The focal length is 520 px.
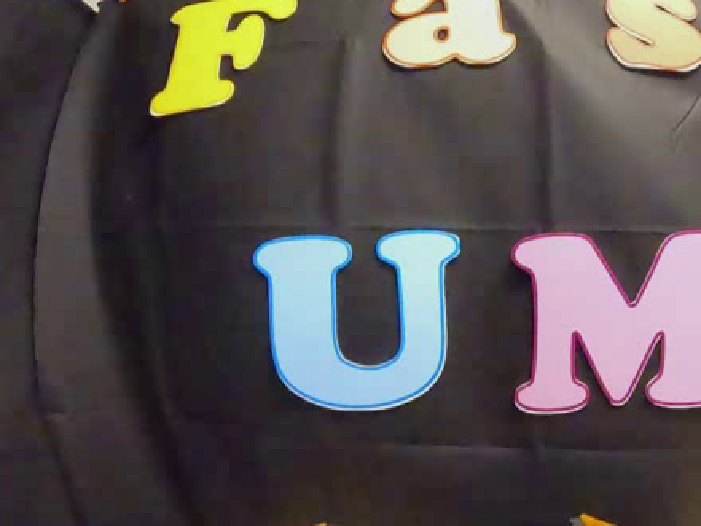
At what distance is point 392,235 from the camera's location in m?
0.787

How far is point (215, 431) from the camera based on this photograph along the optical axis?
0.853 metres

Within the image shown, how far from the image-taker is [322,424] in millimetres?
797

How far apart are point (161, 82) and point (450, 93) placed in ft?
1.918

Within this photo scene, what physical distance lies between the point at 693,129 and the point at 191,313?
0.923 metres

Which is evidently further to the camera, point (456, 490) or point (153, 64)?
point (153, 64)

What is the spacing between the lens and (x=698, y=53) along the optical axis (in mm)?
671

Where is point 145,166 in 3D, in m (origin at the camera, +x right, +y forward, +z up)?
(-0.405, 0.930, 0.217)

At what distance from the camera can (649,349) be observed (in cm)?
65.1

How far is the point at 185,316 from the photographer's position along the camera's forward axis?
34.65 inches

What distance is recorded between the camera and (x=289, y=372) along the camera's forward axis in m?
0.816

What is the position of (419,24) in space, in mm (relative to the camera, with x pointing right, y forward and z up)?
(102, 806, 480)

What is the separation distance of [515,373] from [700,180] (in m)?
0.460

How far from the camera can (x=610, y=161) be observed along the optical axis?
0.699 m

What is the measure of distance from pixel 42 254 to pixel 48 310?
0.397 ft

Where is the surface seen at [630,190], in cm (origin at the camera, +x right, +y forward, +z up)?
(41.9, 68.6, 13.6)

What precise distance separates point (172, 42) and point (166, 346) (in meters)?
0.703

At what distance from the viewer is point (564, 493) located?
67.3 centimetres

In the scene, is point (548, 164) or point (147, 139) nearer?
point (548, 164)

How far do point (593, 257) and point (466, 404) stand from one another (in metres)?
0.321

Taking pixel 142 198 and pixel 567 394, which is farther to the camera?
pixel 142 198
